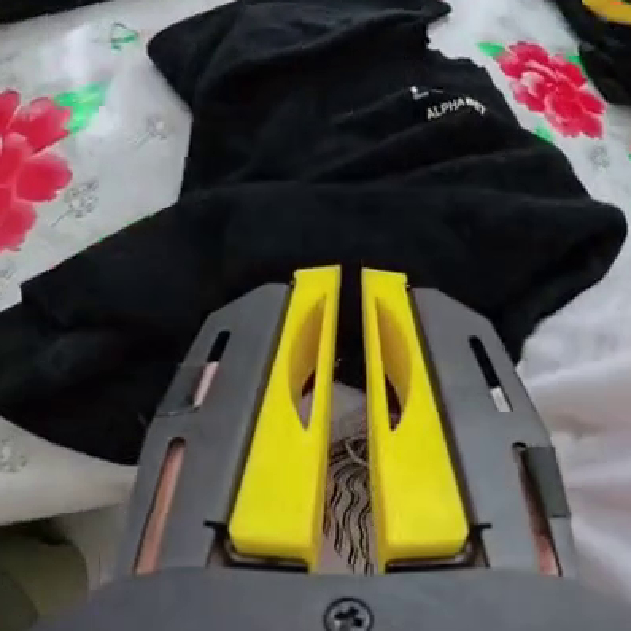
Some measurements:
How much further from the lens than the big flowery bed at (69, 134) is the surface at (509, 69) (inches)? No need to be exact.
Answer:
7 in
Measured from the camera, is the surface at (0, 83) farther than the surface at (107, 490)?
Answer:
yes
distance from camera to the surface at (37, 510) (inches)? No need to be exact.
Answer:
16 in
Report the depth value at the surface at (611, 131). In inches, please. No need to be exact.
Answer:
27 in
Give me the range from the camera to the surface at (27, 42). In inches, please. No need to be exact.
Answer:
20 in
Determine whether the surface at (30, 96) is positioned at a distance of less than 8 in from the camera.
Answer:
no
